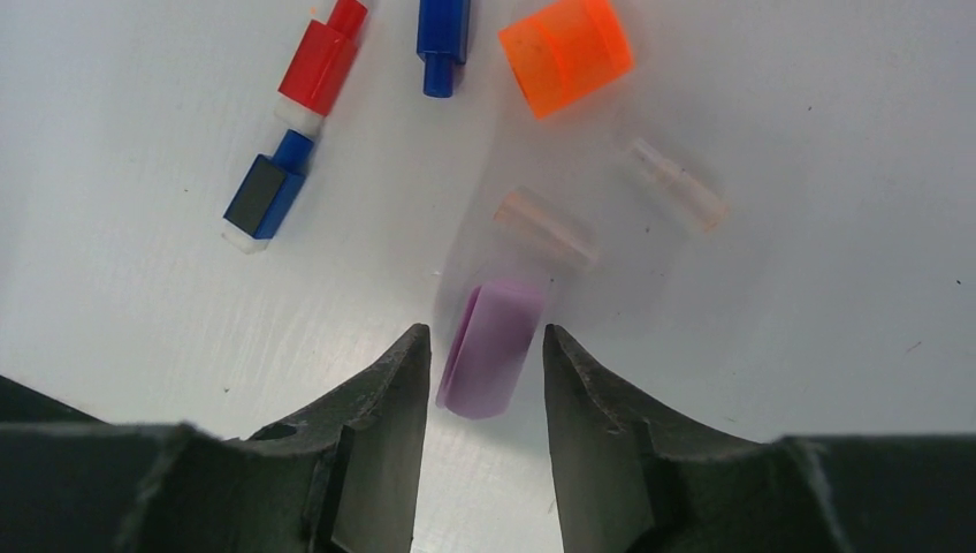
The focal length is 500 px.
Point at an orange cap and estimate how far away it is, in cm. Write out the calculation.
Location: (564, 54)
Edge pixels: (514, 77), (620, 24)
Apparent size = sqrt((620 - 514)^2 + (77 - 24)^2) = 119 px
Actual size ≈ 3.2 cm
Distance from the camera = focal length * actual size / apparent size = 500 * 3.2 / 119 = 13.4 cm
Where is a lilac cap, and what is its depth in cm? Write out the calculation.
Location: (493, 358)
Edge pixels: (465, 417), (514, 282)
Apparent size = sqrt((514 - 465)^2 + (417 - 282)^2) = 144 px
Actual size ≈ 4.3 cm
Distance from the camera = focal length * actual size / apparent size = 500 * 4.3 / 144 = 14.9 cm
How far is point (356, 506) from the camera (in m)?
0.063
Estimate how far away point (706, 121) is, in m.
0.143
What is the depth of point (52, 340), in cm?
18.1
